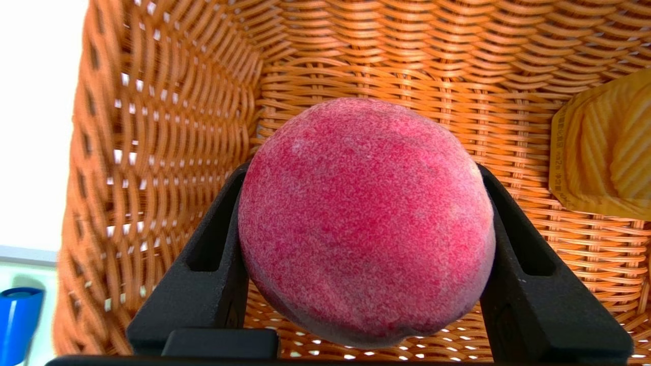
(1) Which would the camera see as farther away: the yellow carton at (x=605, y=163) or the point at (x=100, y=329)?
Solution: yellow carton at (x=605, y=163)
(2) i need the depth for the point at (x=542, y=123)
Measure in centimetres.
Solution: 18.1
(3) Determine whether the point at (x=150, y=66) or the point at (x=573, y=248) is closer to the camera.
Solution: point at (x=150, y=66)
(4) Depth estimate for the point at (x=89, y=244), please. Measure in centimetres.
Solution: 10.0
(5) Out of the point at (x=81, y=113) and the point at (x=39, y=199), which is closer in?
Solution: point at (x=81, y=113)
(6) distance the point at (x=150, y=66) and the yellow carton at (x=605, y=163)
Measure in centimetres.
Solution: 18.3
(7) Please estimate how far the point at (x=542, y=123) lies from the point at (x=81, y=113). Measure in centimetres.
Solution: 20.9
